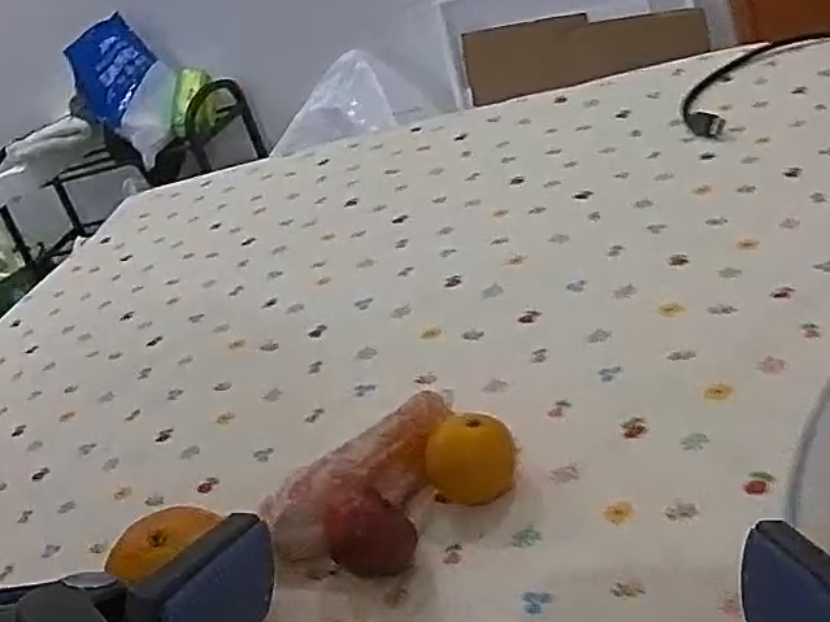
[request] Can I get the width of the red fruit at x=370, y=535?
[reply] approx. 1.1 inches
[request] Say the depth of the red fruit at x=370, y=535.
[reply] approx. 9.5 inches
